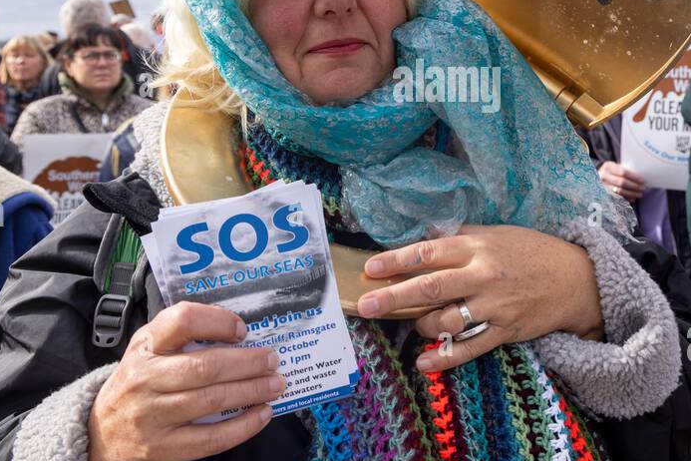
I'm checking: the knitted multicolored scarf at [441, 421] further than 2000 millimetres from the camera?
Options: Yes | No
No

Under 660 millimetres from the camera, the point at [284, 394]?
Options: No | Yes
No

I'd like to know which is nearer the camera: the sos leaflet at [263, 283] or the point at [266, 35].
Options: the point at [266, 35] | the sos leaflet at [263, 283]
the sos leaflet at [263, 283]

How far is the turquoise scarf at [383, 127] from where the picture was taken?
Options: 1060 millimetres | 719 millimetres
1060 millimetres

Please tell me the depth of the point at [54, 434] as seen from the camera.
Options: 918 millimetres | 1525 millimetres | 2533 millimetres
918 millimetres

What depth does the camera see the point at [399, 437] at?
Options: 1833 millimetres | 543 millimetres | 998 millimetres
998 millimetres

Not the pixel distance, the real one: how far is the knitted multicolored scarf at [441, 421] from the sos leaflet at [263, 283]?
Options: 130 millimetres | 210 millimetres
210 millimetres

